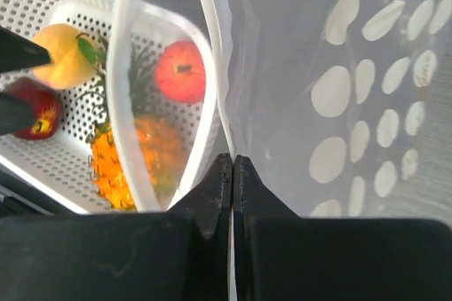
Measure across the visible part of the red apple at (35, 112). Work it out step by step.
Actual size ≈ 8.4 cm
Endpoints: (27, 78), (42, 139)
Size in pixels = √((42 − 27)² + (139 − 78)²) = 63 px
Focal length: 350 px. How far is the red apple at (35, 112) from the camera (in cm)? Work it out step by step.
Depth = focal length × actual size / size in pixels = 350 × 8.4 / 63 = 46.7 cm
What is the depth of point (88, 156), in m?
0.484
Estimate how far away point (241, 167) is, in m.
0.123
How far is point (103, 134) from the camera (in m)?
0.360
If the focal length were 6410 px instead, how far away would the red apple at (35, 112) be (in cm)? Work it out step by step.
Depth = focal length × actual size / size in pixels = 6410 × 8.4 / 63 = 854.7 cm
